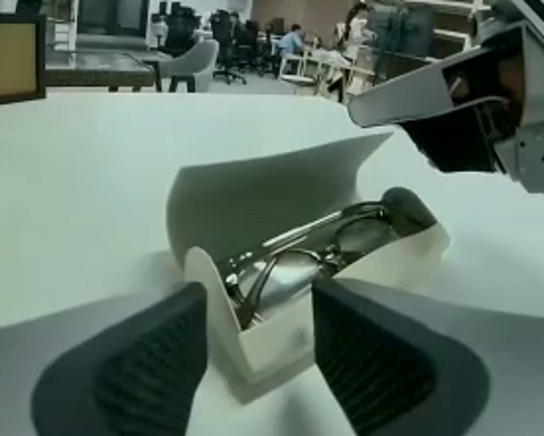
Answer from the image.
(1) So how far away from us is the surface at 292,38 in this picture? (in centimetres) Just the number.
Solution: 413.6
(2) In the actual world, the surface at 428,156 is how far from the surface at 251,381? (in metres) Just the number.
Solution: 0.196
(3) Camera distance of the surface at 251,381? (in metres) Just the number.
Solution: 0.113
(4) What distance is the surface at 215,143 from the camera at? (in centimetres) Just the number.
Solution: 30.5
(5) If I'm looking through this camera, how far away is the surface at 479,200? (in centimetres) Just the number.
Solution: 29.8
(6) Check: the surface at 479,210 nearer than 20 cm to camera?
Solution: no
